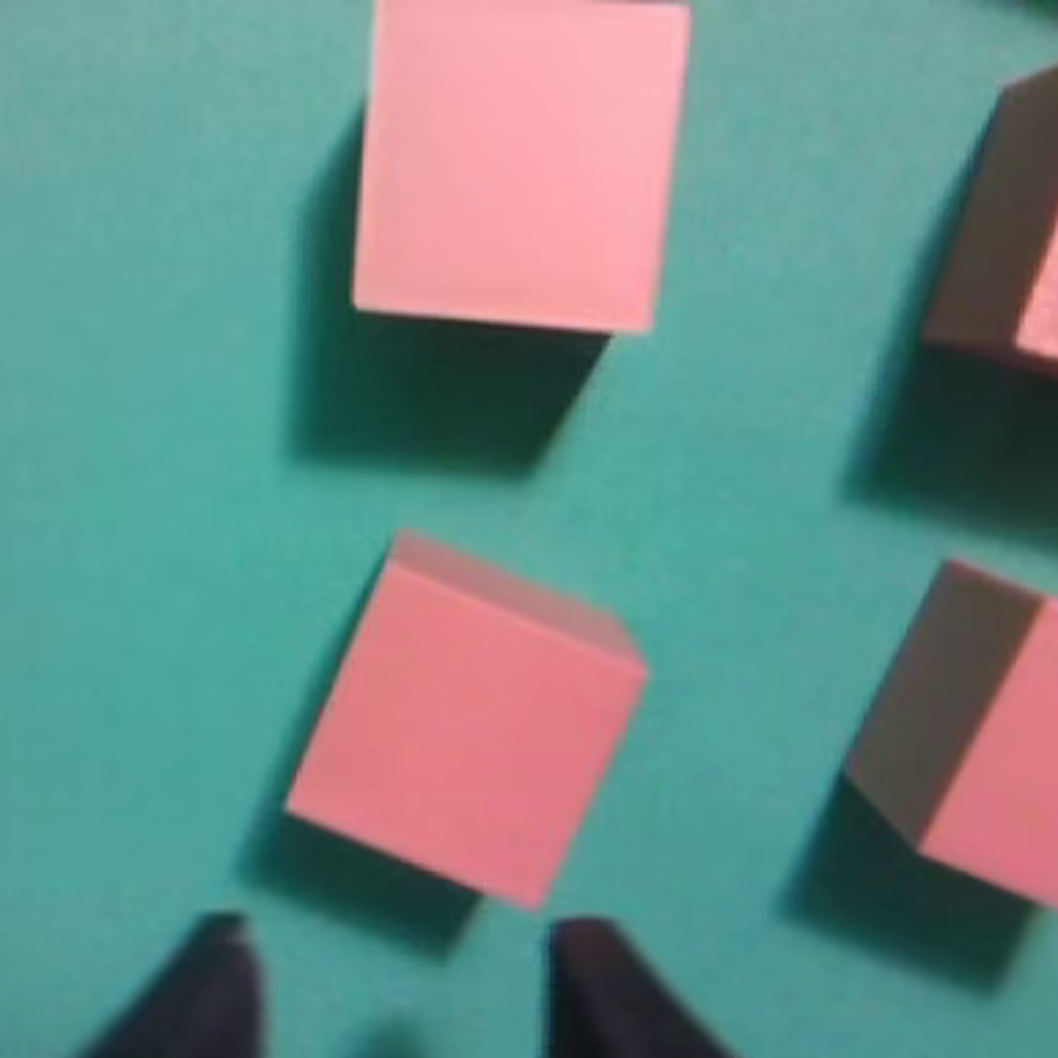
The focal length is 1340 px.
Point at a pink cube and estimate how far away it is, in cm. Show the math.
Position in the image: (485, 699)
Edges: (342, 669), (601, 777)
Size in pixels = √((601 − 342)² + (777 − 669)²) = 281 px
Actual size ≈ 3.0 cm
Depth = focal length × actual size ÷ size in pixels = 1340 × 3.0 ÷ 281 = 14.3 cm
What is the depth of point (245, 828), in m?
0.177
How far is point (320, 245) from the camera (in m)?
0.161
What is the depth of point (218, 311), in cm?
16.3
